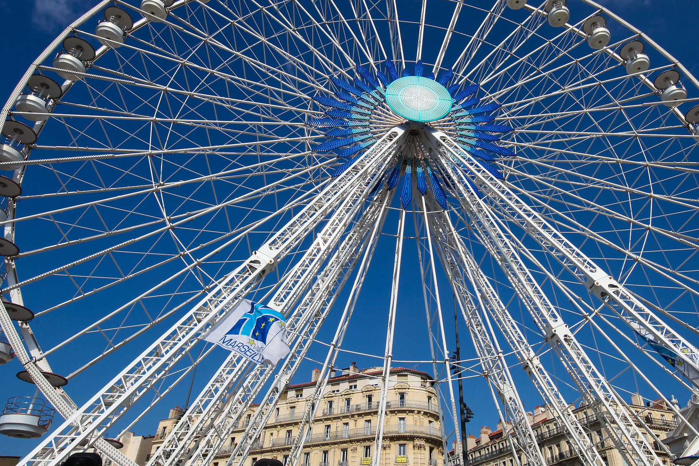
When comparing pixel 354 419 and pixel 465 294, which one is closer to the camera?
pixel 465 294

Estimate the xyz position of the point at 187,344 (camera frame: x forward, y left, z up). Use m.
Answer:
(15.88, 4.53, -3.16)

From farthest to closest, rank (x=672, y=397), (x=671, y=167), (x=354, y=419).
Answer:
(x=354, y=419) > (x=671, y=167) > (x=672, y=397)

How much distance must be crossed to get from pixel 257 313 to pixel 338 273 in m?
5.50

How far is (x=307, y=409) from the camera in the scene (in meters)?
20.4

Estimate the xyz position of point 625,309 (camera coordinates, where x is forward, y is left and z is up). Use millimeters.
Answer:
(15976, -8509, -2347)

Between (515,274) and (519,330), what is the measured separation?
7.26ft

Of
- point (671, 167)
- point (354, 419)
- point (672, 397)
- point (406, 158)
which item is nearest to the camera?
point (672, 397)

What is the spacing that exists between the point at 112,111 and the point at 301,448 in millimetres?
12864

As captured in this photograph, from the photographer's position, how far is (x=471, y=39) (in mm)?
22150

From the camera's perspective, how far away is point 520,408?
19.6 meters

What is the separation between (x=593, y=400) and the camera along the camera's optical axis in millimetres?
17021

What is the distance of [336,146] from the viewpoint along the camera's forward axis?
2164cm

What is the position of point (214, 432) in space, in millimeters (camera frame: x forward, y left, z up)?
(17409, 4152, -6204)

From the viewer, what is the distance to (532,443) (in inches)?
747

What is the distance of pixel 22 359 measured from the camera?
1557 centimetres

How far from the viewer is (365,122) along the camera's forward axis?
71.6 feet

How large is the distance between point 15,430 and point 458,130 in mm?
17284

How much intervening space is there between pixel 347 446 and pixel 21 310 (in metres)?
30.7

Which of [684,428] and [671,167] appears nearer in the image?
[671,167]

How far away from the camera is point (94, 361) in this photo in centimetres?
1546

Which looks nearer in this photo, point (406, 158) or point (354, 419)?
point (406, 158)

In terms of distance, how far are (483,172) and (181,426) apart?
13.1 m
